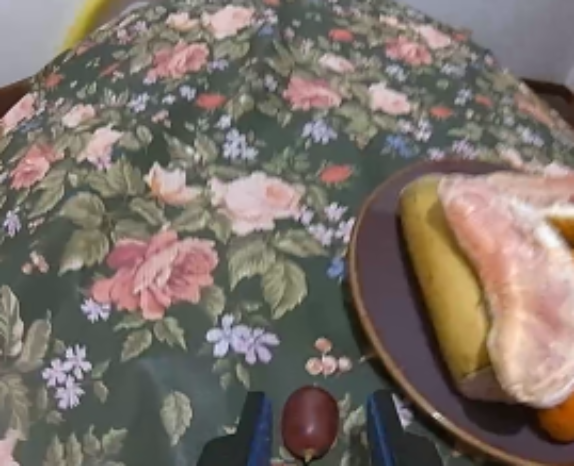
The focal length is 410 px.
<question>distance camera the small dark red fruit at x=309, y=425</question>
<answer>About 124mm</answer>
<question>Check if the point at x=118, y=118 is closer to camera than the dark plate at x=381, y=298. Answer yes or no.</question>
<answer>No</answer>
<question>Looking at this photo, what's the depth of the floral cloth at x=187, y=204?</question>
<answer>About 233mm</answer>
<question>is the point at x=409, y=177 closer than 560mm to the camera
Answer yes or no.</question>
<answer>Yes</answer>
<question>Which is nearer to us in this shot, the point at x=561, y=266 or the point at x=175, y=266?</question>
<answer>The point at x=561, y=266</answer>
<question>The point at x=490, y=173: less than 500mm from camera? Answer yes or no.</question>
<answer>Yes</answer>
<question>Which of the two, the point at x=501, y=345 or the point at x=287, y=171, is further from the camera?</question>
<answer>The point at x=287, y=171</answer>
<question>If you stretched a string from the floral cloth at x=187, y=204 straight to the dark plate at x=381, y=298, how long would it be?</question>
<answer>About 124mm</answer>
